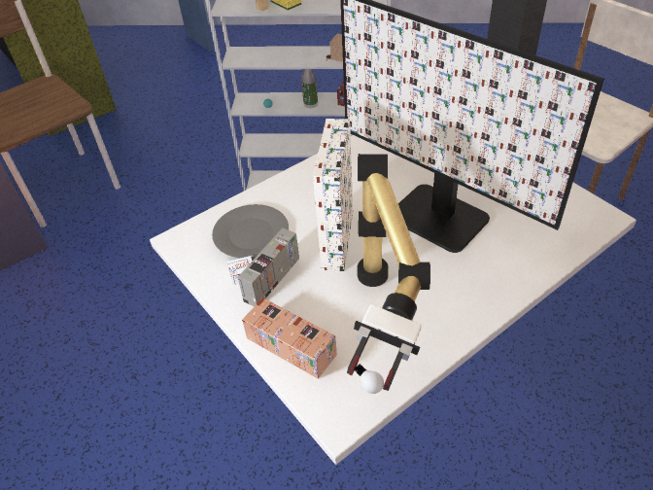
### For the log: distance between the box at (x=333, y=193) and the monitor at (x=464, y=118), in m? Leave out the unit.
0.33

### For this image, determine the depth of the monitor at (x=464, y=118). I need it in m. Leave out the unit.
1.33

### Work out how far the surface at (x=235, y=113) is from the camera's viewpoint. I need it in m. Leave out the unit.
2.70

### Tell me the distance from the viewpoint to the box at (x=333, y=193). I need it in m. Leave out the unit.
1.30

